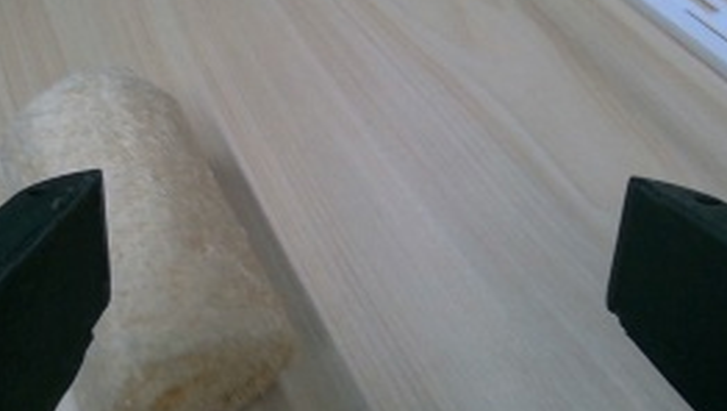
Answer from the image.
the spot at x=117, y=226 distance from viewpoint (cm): 12.1
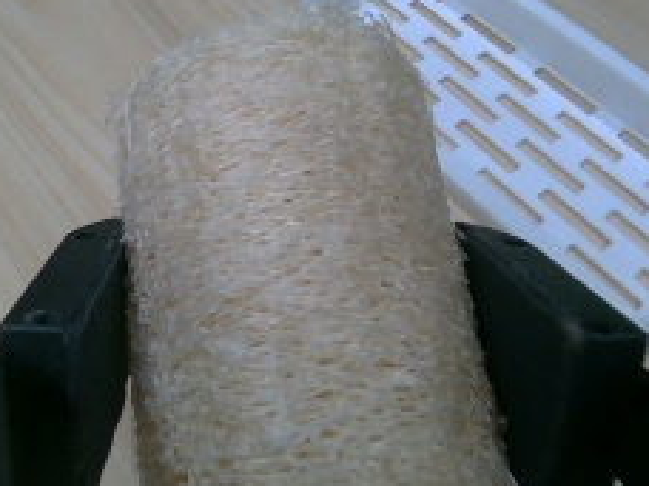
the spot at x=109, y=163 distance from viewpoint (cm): 17.7
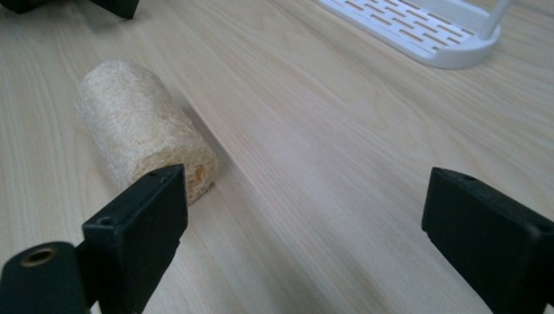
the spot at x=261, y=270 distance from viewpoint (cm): 13.7
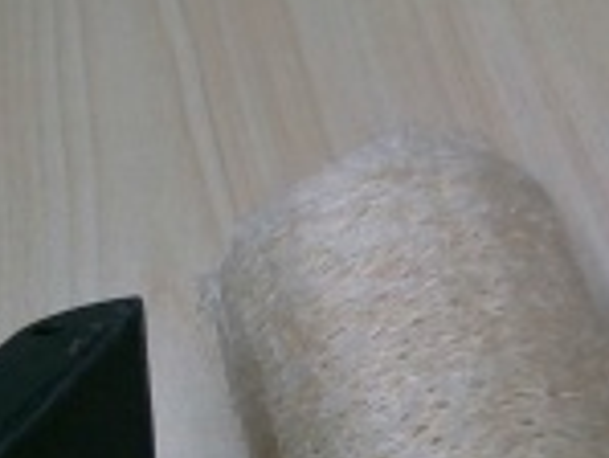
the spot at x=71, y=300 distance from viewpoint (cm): 16.9
